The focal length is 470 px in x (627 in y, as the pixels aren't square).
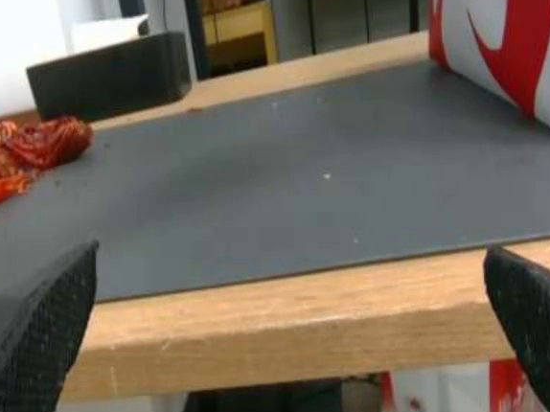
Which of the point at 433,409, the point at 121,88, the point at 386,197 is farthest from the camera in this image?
the point at 433,409

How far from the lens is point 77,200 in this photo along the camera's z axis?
1.223 ft

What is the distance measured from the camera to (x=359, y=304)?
188 mm

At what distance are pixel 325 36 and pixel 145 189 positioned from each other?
2.49m

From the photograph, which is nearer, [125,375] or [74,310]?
[74,310]

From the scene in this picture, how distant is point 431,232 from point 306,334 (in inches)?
3.00

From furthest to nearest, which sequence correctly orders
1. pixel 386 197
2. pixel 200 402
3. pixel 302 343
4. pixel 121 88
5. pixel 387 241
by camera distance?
pixel 200 402, pixel 121 88, pixel 386 197, pixel 387 241, pixel 302 343

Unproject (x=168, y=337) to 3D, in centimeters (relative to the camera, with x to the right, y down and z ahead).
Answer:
(-4.5, 4.2, 19.3)

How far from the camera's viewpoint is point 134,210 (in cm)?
32.4

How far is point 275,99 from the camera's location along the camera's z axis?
0.55 meters

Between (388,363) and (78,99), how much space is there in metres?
0.62

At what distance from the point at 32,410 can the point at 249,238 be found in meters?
0.18

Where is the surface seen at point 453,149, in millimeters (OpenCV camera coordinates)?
(113, -26, 304)

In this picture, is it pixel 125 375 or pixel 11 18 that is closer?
pixel 125 375

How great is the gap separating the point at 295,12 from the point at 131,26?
2113 mm

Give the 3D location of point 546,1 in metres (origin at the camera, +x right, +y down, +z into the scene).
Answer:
(0.159, -0.090, 0.285)

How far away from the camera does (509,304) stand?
0.362ft

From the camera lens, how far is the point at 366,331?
183 millimetres

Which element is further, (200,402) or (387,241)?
(200,402)

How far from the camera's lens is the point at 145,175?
0.39 m

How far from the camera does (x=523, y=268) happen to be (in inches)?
4.12

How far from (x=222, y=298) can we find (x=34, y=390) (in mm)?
129

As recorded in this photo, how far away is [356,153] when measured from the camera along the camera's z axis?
13.13 inches
